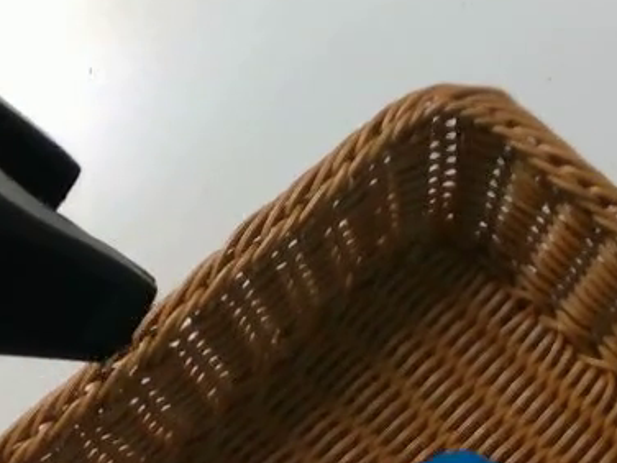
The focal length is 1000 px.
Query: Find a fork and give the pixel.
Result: not visible
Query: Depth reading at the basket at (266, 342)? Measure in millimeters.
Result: 412
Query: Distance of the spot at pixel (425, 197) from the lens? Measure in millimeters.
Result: 426
